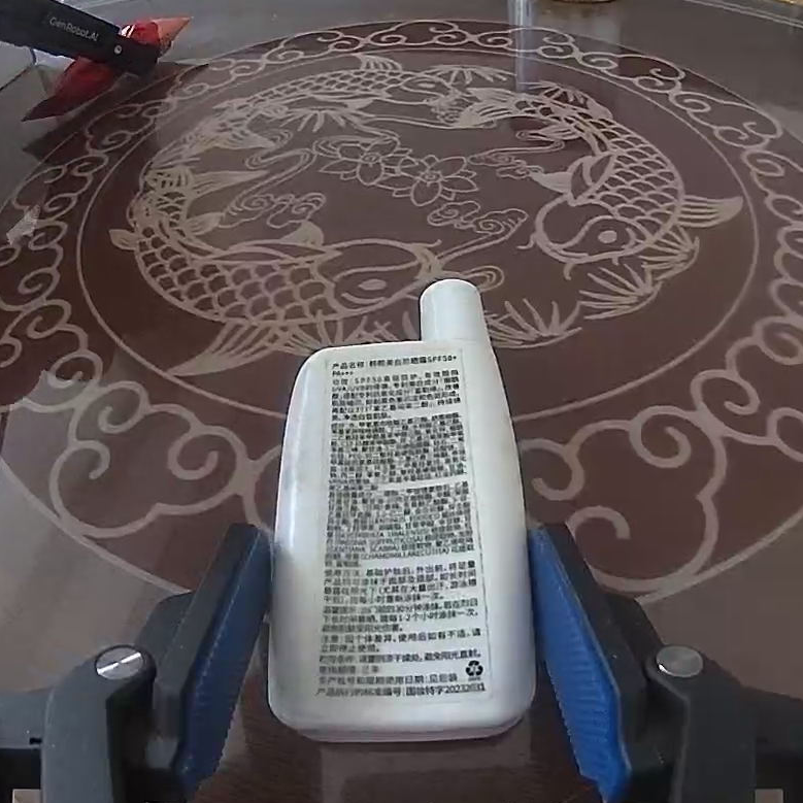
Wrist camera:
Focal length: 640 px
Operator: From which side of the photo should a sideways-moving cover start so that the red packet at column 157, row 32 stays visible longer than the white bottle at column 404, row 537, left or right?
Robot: right
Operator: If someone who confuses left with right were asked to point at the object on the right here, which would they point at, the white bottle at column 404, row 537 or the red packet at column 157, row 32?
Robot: the red packet
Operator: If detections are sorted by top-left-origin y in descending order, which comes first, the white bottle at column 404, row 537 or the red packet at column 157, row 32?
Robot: the white bottle
